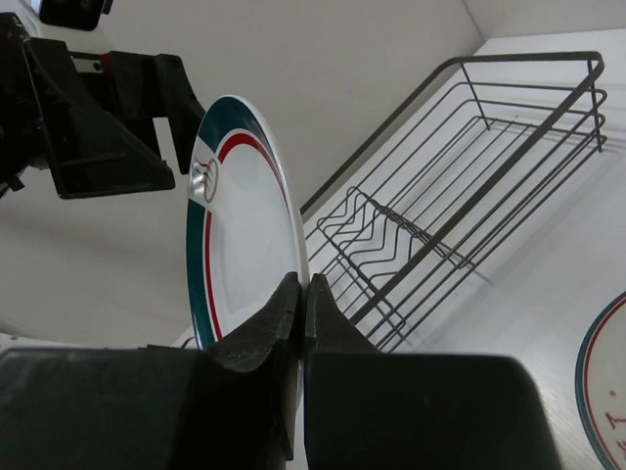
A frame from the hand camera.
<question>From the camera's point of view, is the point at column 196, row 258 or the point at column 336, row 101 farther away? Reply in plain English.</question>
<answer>That would be the point at column 336, row 101.</answer>
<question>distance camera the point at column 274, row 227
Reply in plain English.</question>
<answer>It's 0.203m away.</answer>
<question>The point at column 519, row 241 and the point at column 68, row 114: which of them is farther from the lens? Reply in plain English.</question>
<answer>Looks like the point at column 519, row 241.</answer>
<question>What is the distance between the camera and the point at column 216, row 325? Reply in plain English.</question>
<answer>Its depth is about 0.254m.</answer>
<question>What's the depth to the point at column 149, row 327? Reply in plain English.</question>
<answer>Maybe 0.796m.</answer>
